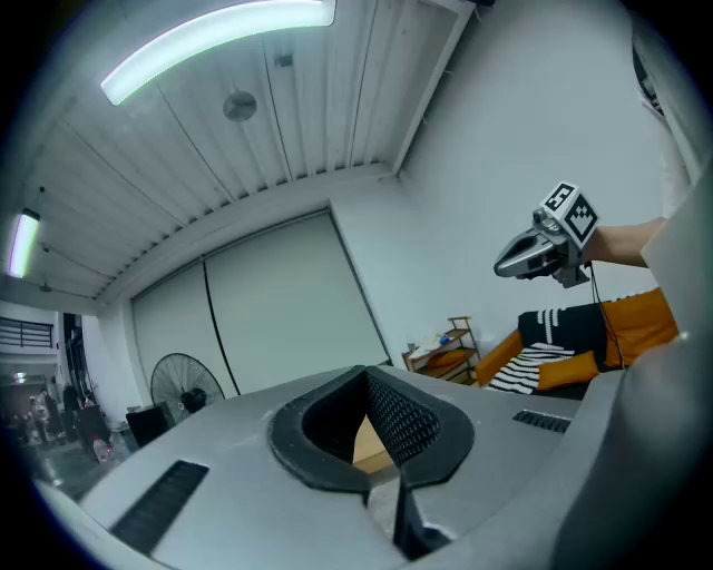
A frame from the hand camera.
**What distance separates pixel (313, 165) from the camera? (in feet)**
Roughly 5.3 ft.

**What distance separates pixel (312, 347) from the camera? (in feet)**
Roughly 5.5 ft.

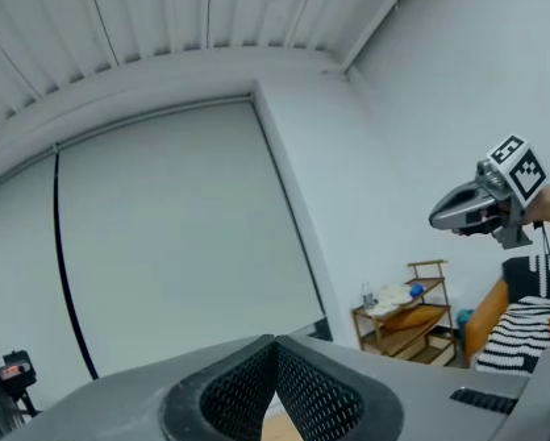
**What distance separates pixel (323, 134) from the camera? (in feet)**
Roughly 4.9 ft.

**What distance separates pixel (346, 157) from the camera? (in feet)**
Roughly 4.9 ft.

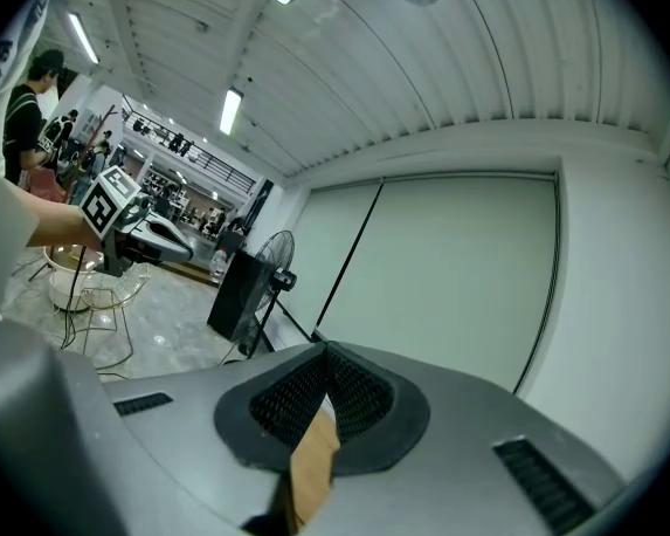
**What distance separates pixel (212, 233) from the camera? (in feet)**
Roughly 20.6 ft.

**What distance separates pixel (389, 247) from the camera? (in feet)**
Roughly 5.3 ft.

